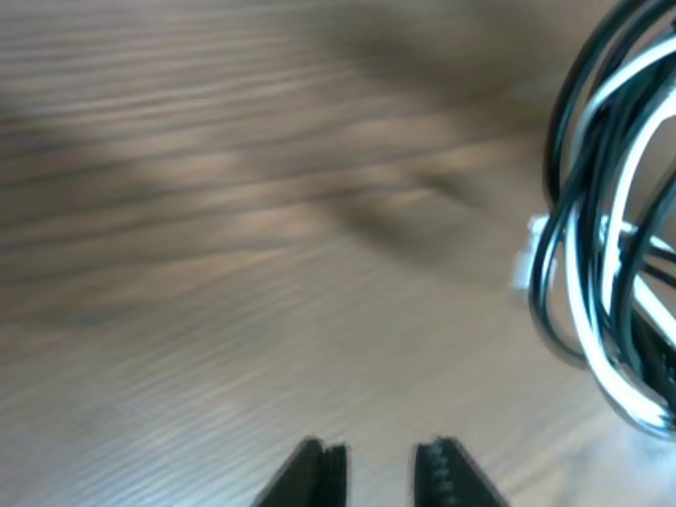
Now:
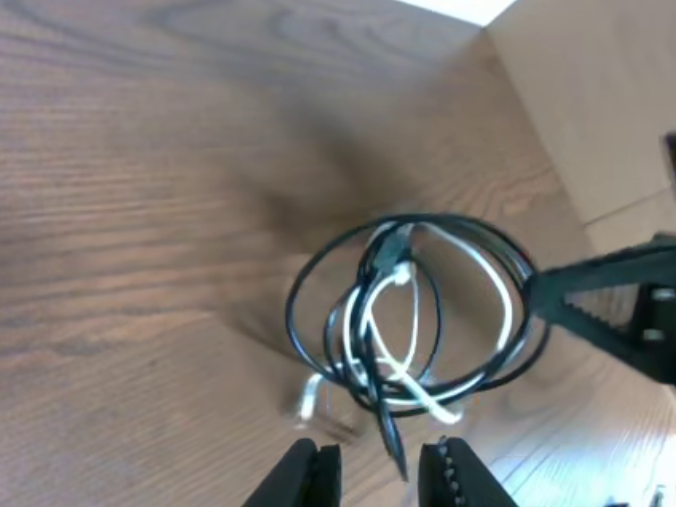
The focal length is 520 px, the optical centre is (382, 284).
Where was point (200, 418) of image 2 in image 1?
[254, 410]
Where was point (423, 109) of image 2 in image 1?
out of view
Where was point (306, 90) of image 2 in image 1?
out of view
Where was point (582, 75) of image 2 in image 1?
out of view
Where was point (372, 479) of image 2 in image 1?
[508, 480]
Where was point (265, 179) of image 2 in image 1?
[350, 46]
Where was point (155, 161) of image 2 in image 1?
[180, 28]
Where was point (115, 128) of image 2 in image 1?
out of view
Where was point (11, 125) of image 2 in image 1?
out of view
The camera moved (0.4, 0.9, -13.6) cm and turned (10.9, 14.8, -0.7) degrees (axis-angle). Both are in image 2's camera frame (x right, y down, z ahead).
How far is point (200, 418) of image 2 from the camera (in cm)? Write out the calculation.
In image 1: (254, 410)
Lens distortion: small
Corrected for the turn = (254, 410) rotated by (-10.9, -14.8, 0.7) degrees = (79, 540)
Parallax in y = 540 - 418 = 122 px
Pixels from centre = 540 - 284 = 256 px
Depth = (focal length * move down - pixels from centre * move ahead) / parallax = (520 * 0.9 - 256 * (-13.6)) / 122 = (468 - (-3481.6)) / 122 = 3949.6 / 122 = 32.4 cm
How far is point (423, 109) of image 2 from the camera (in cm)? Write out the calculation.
In image 1: out of view, so can't triangulate
Depth by eye ≈ 67.6 cm
